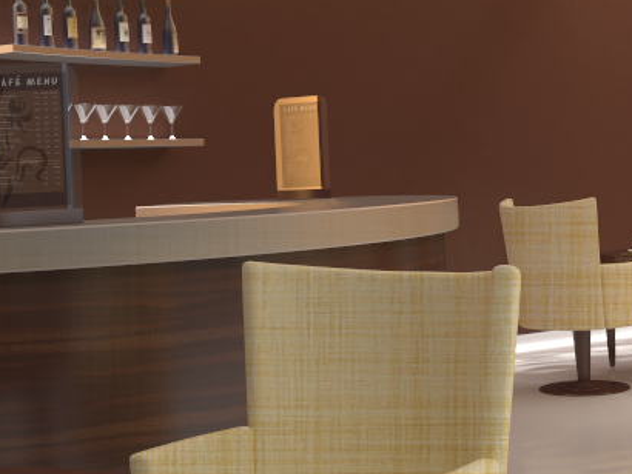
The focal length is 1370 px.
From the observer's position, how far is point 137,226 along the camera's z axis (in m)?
3.34

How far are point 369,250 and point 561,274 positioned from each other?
10.6 ft

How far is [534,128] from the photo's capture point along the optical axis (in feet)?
29.2

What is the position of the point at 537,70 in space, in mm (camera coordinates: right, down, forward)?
(1457, -1099, 8893)

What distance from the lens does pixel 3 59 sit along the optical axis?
631 centimetres

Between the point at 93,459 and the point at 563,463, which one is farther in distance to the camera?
the point at 563,463

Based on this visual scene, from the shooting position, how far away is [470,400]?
267 cm

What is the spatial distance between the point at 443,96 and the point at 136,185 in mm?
2350

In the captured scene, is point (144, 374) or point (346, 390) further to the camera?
point (144, 374)

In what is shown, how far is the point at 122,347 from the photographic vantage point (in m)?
3.39

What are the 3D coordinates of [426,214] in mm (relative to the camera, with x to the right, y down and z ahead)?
(327, -67, 4041)

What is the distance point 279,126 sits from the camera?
18.3 feet

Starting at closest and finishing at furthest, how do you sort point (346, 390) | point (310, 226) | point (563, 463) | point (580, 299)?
point (346, 390) < point (310, 226) < point (563, 463) < point (580, 299)

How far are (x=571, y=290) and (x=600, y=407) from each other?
0.60m

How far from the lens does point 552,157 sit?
29.4 feet

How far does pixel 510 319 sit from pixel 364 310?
0.51 m

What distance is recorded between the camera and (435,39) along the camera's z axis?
8471 millimetres

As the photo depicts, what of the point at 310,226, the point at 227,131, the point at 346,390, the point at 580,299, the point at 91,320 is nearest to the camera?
the point at 346,390

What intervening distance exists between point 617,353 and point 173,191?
307 centimetres

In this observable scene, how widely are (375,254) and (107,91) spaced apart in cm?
331

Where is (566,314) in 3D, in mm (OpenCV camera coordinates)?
(1267, 392, 6909)

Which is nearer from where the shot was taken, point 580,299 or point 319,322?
point 319,322

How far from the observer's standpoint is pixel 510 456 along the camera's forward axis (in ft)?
18.6
